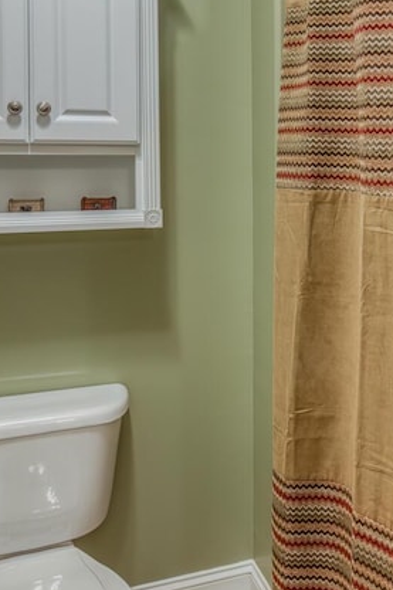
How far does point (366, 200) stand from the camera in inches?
56.3

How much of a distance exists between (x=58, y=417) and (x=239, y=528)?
2.41 ft

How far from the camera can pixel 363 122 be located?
144cm

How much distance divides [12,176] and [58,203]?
0.42ft

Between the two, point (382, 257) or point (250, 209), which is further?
point (250, 209)

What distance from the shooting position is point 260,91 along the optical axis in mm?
2005

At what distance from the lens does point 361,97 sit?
1448 millimetres

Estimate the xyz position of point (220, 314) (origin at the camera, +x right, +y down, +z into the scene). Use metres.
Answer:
(0.08, 0.06, 2.11)

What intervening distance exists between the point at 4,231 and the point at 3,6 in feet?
1.65

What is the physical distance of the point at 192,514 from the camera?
2.13m

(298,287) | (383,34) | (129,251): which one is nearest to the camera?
(383,34)

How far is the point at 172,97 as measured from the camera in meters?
2.01

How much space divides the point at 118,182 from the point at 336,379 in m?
0.80

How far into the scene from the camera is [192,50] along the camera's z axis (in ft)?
6.62

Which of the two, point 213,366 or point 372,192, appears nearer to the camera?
point 372,192

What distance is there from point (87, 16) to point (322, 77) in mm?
588

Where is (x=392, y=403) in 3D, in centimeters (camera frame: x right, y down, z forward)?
(39, 22, 137)

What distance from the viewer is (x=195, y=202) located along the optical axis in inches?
80.9

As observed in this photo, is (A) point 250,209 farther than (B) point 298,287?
Yes

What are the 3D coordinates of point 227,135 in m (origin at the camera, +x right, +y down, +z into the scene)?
(0.10, -0.45, 2.07)

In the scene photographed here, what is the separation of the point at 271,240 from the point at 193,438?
634mm

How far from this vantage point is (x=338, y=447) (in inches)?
64.5

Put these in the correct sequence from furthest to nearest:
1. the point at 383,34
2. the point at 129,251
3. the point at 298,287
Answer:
the point at 129,251 → the point at 298,287 → the point at 383,34
